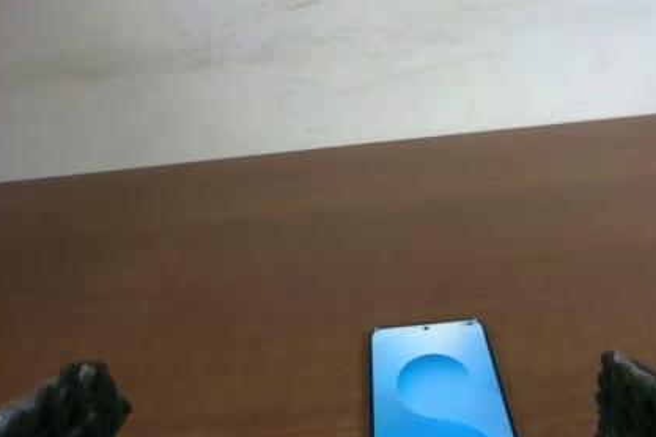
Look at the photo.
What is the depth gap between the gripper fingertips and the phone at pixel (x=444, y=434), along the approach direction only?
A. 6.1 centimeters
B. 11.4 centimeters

B.

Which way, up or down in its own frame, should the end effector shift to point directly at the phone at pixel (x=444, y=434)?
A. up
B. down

B.

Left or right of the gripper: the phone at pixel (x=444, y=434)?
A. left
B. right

B.

